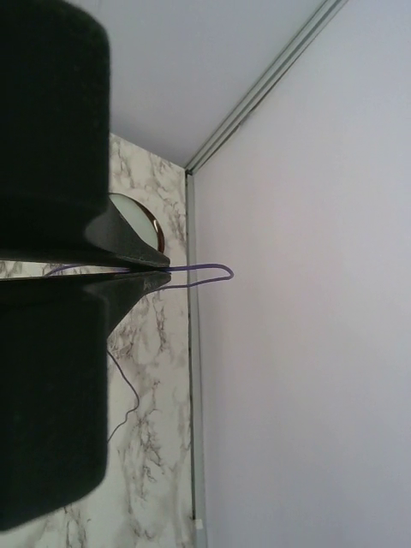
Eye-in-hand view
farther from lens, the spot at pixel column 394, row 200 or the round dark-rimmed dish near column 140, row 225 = the round dark-rimmed dish near column 140, row 225
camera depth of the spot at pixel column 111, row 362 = 62 cm
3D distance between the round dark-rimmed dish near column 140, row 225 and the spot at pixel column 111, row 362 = 32 cm
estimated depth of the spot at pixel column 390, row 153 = 51 cm
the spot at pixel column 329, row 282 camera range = 54 cm
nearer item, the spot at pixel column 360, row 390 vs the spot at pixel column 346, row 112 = the spot at pixel column 360, row 390
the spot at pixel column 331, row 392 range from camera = 49 cm
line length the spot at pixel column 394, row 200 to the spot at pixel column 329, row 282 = 15 cm
